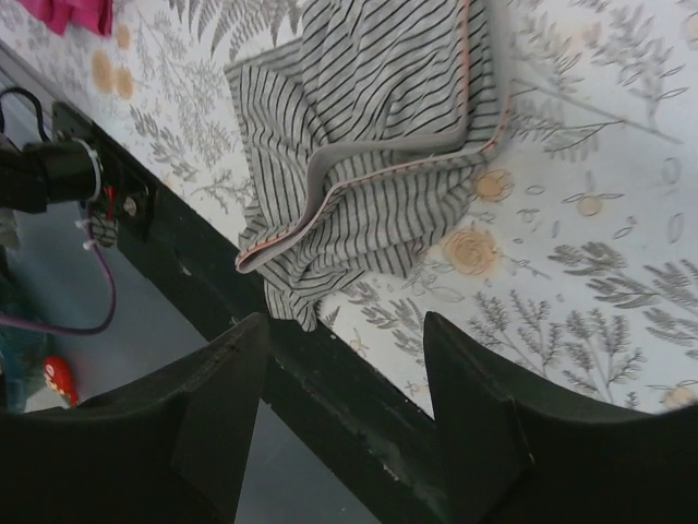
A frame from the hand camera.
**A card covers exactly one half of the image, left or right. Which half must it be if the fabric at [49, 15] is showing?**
Right

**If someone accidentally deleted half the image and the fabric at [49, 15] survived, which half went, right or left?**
Right

